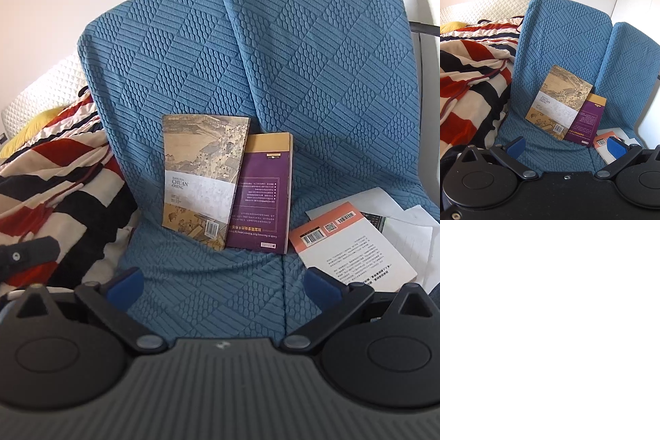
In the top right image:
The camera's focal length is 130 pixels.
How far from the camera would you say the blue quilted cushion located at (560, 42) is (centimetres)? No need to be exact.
About 45 centimetres.
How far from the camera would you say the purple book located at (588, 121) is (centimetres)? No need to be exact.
About 50 centimetres.
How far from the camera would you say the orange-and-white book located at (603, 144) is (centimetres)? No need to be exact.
About 53 centimetres.
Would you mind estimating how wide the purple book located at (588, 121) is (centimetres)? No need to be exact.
Looks like 10 centimetres.
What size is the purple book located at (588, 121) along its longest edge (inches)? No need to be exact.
Somewhere around 8 inches.
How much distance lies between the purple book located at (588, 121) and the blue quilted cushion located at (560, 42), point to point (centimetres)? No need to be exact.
Around 34 centimetres.
